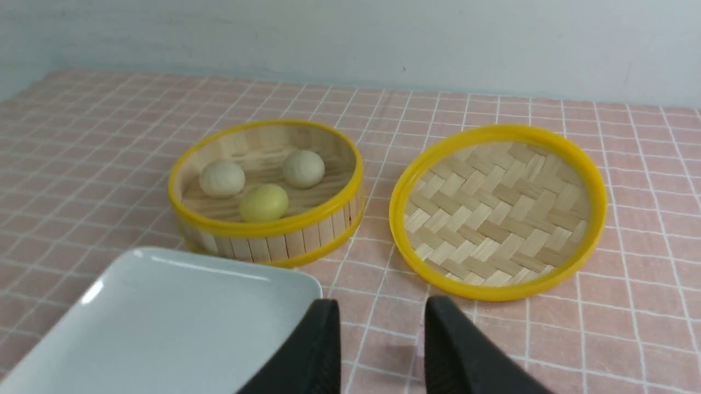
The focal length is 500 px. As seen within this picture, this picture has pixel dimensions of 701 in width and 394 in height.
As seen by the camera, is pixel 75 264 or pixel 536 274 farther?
pixel 75 264

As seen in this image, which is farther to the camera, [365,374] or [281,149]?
[281,149]

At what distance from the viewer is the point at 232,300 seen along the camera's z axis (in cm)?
50.0

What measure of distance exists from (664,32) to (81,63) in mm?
1070

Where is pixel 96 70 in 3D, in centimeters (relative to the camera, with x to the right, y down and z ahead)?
(-53.1, -27.2, 100.2)

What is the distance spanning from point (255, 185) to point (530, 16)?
47.2 cm

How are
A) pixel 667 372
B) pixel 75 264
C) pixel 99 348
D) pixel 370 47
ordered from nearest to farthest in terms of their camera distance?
pixel 667 372
pixel 99 348
pixel 75 264
pixel 370 47

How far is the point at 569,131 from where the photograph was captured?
2.376ft

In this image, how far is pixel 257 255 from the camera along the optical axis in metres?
0.523

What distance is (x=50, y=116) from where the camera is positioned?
2.800ft

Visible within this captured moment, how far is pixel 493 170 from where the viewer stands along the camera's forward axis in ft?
1.906

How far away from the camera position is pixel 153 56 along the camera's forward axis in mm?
984

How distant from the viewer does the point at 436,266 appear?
52.1 centimetres

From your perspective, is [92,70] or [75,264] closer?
[75,264]

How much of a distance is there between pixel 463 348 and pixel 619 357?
1.372 ft

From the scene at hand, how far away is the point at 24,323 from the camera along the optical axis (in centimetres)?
49.7

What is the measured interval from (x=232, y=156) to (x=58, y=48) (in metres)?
0.644

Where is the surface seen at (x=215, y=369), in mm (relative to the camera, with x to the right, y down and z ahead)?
(-129, 145, 441)

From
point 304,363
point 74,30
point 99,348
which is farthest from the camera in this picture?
point 74,30

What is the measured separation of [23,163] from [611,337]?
2.617 ft

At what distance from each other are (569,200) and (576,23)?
1.126 feet

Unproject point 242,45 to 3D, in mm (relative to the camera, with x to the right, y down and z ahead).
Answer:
(-215, -293, 909)

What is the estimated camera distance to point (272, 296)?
500mm
